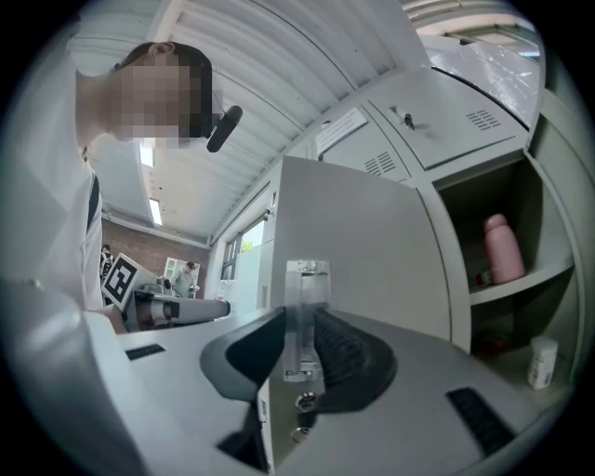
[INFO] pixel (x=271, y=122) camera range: 4.3 feet.
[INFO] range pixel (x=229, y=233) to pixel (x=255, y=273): 5.6 feet.
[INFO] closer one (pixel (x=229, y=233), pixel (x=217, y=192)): Pixel (x=217, y=192).
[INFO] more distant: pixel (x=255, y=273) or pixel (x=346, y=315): Pixel (x=255, y=273).
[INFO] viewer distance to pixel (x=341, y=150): 1.3 feet.
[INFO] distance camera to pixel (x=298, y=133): 4.8 feet.
